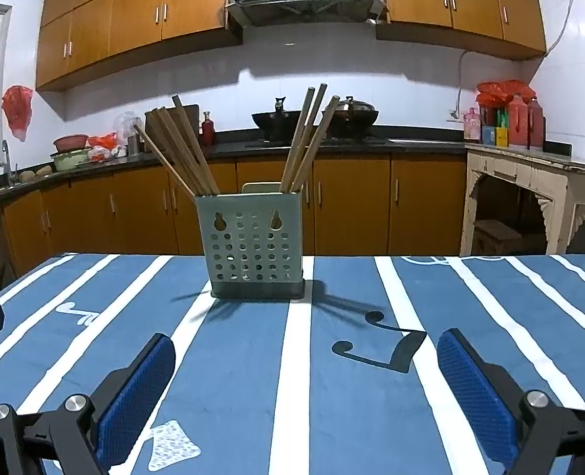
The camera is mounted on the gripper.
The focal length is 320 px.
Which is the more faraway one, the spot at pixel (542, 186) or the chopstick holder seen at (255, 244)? The spot at pixel (542, 186).
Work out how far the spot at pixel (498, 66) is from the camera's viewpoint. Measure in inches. 65.8 in.
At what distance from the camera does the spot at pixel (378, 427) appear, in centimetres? 21.1 cm.
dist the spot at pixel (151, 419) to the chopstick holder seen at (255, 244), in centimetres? 24.1 cm.
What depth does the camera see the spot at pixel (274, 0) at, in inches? 53.4 in.
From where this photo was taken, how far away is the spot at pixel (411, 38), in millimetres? 1637 mm.
